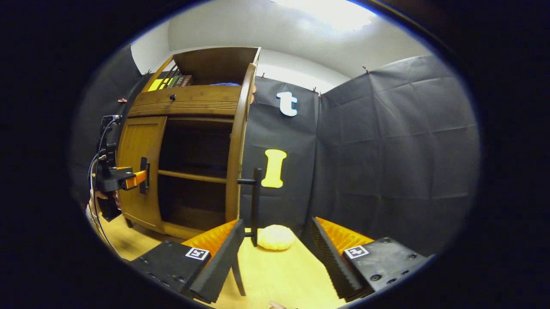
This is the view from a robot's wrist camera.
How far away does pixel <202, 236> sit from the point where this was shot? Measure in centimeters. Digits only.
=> 8.8
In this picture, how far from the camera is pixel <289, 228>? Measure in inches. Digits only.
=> 41.9
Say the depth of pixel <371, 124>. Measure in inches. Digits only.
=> 25.9
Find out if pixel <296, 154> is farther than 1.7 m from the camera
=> Nope
